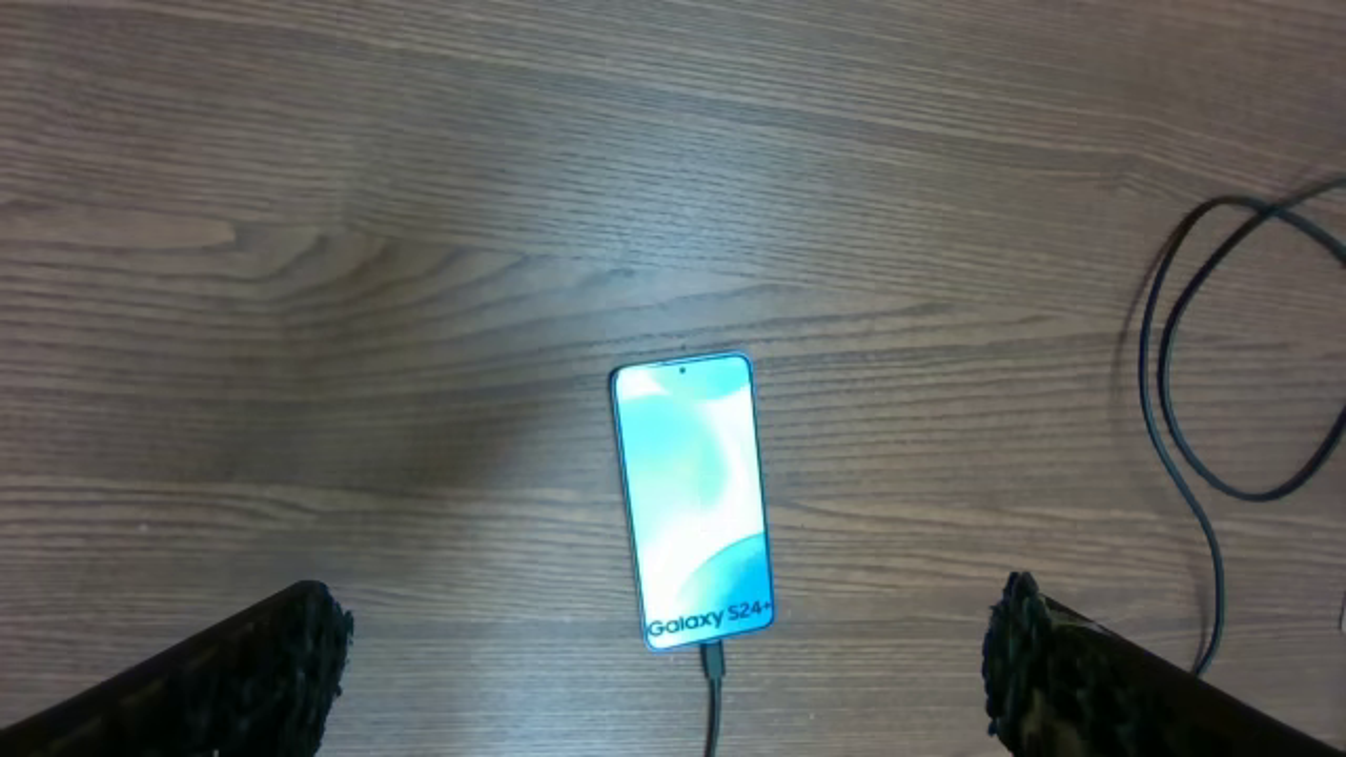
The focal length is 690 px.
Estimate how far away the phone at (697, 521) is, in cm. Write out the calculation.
Actual size ≈ 15.7 cm
Endpoints: (679, 360), (711, 638)
Apparent size = √((711 - 679)² + (638 - 360)²) = 280 px
Depth = focal length × actual size / apparent size = 690 × 15.7 / 280 = 38.7 cm
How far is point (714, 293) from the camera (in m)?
0.366
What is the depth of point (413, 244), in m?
0.332
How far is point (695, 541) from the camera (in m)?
0.373
